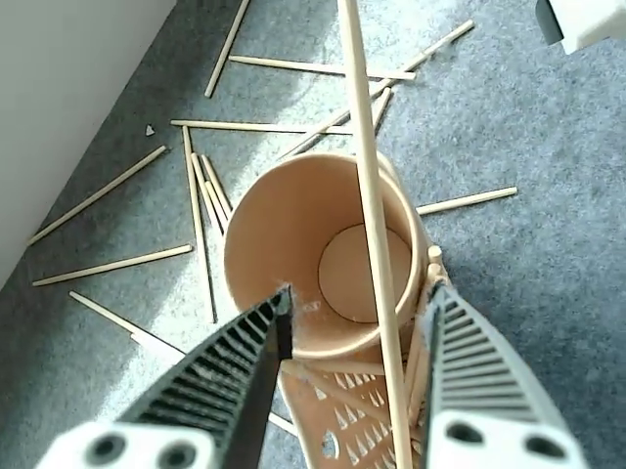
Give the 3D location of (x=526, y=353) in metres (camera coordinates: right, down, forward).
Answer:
(0.136, 0.076, 0.283)

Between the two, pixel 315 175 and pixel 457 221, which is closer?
pixel 315 175

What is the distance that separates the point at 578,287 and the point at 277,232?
0.665 feet

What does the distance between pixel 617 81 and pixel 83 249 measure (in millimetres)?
475

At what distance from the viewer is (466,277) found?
307 millimetres

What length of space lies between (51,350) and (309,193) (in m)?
0.361

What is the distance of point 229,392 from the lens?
9.3 cm

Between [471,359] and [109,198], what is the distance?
0.432m

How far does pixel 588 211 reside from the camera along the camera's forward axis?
0.949 feet

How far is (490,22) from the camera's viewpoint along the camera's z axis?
1.134 ft

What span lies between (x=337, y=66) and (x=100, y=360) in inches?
13.28

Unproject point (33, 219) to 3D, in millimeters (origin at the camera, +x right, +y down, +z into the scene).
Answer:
(-295, -15, 468)

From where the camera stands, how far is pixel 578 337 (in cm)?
27.5

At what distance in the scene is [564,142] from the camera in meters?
0.305

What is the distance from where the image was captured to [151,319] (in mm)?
393

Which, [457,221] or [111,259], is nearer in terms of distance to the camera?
[457,221]

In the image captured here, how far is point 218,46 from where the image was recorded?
44.6 centimetres

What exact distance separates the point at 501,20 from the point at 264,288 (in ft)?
0.961

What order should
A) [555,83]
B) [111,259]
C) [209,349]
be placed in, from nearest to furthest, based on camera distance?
[209,349] < [555,83] < [111,259]

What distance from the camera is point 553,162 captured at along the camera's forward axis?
0.999 ft

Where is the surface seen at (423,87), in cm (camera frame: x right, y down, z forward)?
(8.8, -11.7, 35.4)

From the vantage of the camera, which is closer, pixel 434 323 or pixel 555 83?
pixel 434 323

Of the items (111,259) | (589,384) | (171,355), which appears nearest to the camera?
(589,384)
